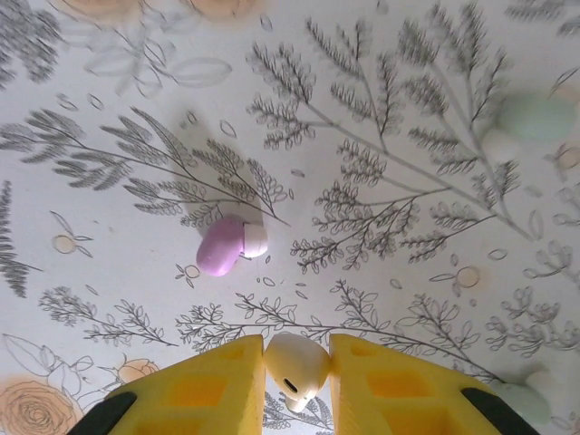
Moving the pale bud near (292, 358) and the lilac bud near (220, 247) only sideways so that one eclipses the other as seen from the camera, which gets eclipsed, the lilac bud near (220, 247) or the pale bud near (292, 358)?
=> the lilac bud
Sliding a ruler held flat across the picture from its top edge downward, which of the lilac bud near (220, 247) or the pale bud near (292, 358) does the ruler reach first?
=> the lilac bud
